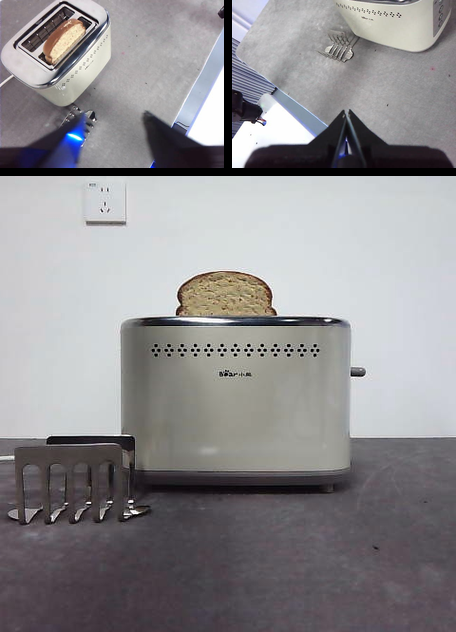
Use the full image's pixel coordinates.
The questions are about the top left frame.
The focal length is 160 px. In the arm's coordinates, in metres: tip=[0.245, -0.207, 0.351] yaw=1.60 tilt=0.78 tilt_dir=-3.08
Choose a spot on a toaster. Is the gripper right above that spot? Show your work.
Toaster: at (74, 78)
Going straight down, the gripper lands at: (118, 144)
Gap right in the image: about -0.102 m
Gap up in the image: about 0.136 m
Image right, in the arm's axes = (cos(yaw), sin(yaw)) = (cos(1.60), sin(1.60)) = (-0.029, 1.000)
Image up, in the arm's axes = (-sin(yaw), cos(yaw)) = (-1.000, -0.029)
Move = gap right * image right + gap up * image up = -0.102 * (-0.029, 1.000) + 0.136 * (-1.000, -0.029) = (-0.133, -0.106) m
New position = tip + move = (0.245, -0.207) + (-0.133, -0.106) = (0.112, -0.313) m
Distance to move = sqrt((-0.133)^2 + (-0.106)^2) = 0.170 m
Lined up (within 0.02 m)? 0.170 >= 0.02, so no
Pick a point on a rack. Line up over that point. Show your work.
Rack: at (87, 117)
Going straight down, the gripper lands at: (118, 144)
Gap right in the image: about -0.089 m
Gap up in the image: about 0.074 m
Image right, in the arm's axes = (cos(yaw), sin(yaw)) = (cos(1.60), sin(1.60)) = (-0.029, 1.000)
Image up, in the arm's axes = (-sin(yaw), cos(yaw)) = (-1.000, -0.029)
Move = gap right * image right + gap up * image up = -0.089 * (-0.029, 1.000) + 0.074 * (-1.000, -0.029) = (-0.071, -0.091) m
New position = tip + move = (0.245, -0.207) + (-0.071, -0.091) = (0.174, -0.298) m
Distance to move = sqrt((-0.071)^2 + (-0.091)^2) = 0.115 m
Lined up before the move (within 0.02 m)? 0.115 >= 0.02, so no
